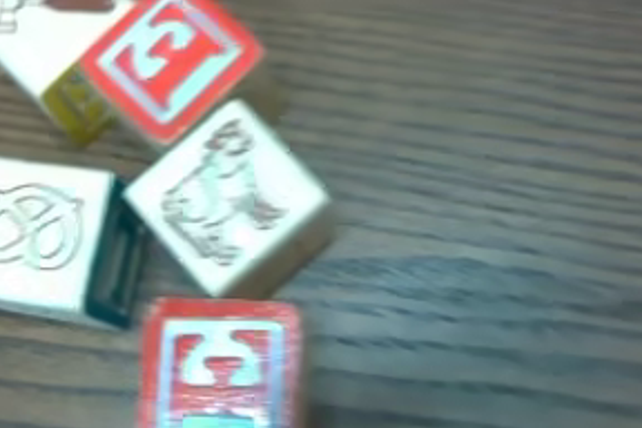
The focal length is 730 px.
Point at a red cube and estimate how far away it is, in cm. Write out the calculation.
Pixel: (219, 384)
Edges: (138, 376), (305, 384)
Span in the image = √((305 − 138)² + (384 − 376)²) = 167 px
Actual span ≈ 3.1 cm
Depth = focal length × actual span ÷ span in the image = 730 × 3.1 ÷ 167 = 13.6 cm
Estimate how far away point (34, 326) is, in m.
0.173
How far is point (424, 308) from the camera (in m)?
0.161
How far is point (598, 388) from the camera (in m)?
0.152
